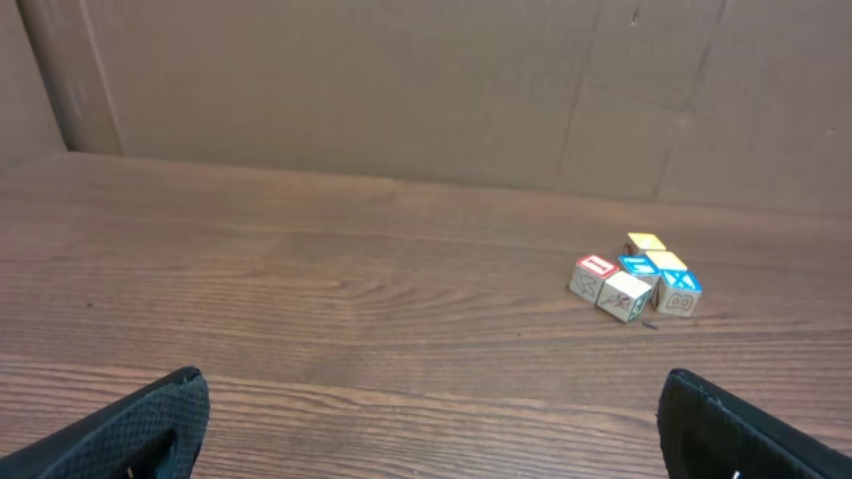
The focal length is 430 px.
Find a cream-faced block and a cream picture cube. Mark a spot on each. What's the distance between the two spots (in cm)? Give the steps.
Cream-faced block: at (679, 292), depth ≈ 38.2 cm
Cream picture cube: at (626, 293), depth ≈ 37.1 cm
Offset across the image ≈ 5.3 cm
Depth offset = 38.2 − 37.1 = 1.1 cm
Straight-line distance = √(offset across the image² + depth offset²) = √(5.3² + 1.1²) = 5.4 cm
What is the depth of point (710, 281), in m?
0.448
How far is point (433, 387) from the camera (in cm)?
30.5
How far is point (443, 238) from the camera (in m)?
0.486
